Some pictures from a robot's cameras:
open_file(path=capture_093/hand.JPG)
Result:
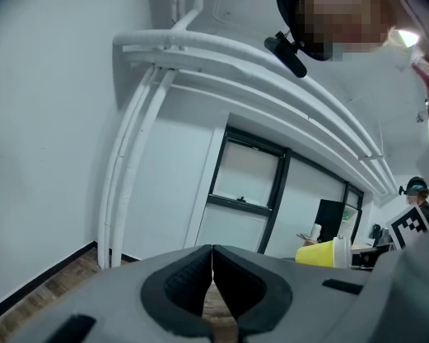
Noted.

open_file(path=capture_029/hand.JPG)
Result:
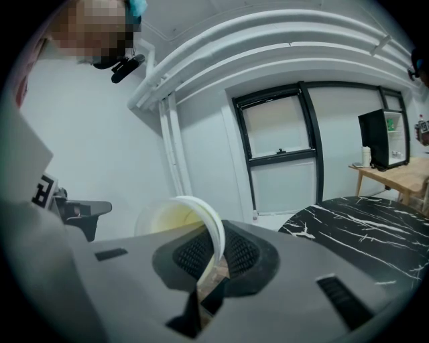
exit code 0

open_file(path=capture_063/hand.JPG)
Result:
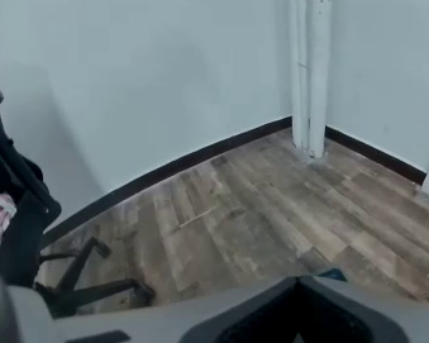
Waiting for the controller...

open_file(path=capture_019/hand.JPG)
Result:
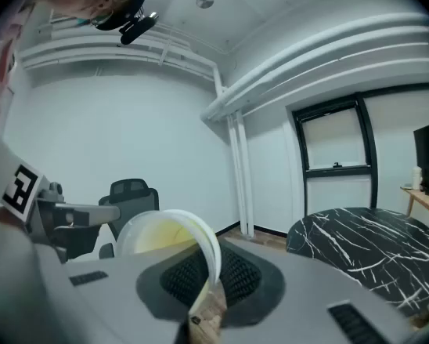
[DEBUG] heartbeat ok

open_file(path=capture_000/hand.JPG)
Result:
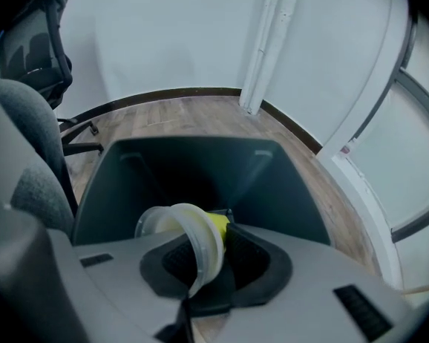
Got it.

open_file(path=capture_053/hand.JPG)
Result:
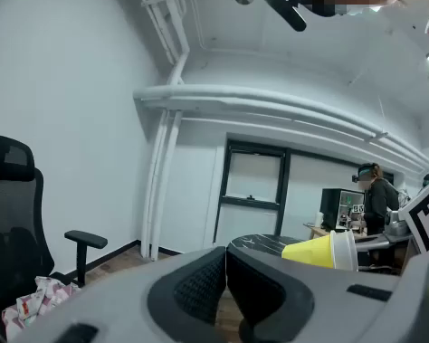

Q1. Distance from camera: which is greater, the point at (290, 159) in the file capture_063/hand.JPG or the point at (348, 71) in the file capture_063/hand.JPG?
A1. The point at (290, 159) in the file capture_063/hand.JPG

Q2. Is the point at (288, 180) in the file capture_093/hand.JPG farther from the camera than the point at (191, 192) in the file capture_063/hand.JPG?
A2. Yes

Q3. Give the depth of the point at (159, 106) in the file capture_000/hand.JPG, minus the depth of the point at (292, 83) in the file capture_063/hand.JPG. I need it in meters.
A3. -0.14 metres

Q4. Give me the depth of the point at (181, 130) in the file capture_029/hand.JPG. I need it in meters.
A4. 1.30 metres

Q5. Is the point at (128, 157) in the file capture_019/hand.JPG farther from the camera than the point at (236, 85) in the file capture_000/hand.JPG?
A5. Yes

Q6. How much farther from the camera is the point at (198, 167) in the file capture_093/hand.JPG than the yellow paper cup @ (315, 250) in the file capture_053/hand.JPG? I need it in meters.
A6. 1.00 metres

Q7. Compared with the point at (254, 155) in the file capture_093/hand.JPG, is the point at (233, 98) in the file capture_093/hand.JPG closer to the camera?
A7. Yes

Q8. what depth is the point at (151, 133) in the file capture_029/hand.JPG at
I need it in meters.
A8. 1.29 metres

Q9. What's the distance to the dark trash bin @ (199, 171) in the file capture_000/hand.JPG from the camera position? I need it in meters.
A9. 0.20 metres

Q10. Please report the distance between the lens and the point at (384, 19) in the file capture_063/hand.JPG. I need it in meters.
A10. 0.48 metres

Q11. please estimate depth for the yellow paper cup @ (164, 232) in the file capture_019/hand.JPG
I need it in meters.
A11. 0.10 metres

